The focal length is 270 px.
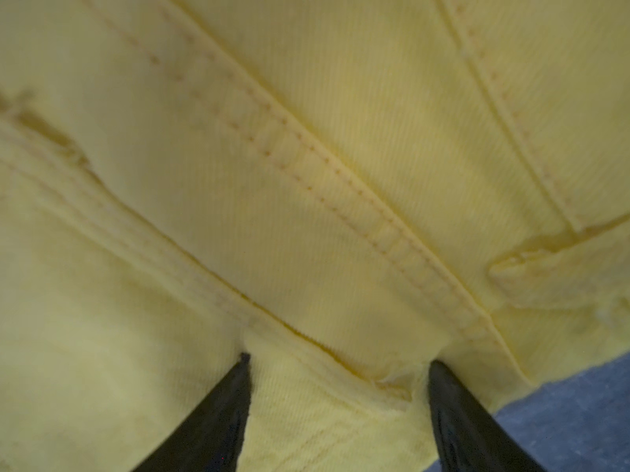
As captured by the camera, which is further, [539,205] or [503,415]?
[503,415]

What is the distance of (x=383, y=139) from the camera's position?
0.228 feet

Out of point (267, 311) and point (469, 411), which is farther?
point (267, 311)

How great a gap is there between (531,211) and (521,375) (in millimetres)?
56

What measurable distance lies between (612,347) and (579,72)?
8.4cm

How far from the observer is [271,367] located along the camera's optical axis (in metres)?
0.093

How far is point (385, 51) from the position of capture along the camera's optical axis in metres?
0.062

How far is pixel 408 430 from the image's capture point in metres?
0.100

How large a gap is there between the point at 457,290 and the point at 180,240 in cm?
8.6

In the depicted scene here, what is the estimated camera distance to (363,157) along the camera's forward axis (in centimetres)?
7.1

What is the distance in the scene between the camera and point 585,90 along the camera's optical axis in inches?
2.25

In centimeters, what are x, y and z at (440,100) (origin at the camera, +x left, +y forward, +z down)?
(-3.2, 6.4, -3.2)

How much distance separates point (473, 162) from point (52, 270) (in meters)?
0.127

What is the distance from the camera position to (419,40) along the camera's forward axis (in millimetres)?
60

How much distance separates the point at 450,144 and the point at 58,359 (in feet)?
0.467

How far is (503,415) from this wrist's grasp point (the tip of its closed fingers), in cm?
7.1

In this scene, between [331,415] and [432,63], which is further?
[331,415]

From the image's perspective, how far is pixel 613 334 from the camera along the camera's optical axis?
8.0 centimetres

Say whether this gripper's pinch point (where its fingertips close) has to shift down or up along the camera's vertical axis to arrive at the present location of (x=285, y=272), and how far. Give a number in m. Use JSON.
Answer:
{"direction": "up", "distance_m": 0.037}

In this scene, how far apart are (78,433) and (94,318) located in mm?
54

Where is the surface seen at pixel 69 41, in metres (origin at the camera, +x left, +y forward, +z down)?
(0.058, 0.067, -0.044)

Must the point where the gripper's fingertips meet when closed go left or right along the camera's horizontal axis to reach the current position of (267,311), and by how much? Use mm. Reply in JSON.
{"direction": "left", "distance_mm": 22}

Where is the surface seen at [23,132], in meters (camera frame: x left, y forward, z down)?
(0.074, 0.074, -0.025)

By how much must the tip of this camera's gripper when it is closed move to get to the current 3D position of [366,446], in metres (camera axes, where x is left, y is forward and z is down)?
(-0.013, 0.009, 0.029)

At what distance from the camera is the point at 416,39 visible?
0.195 ft
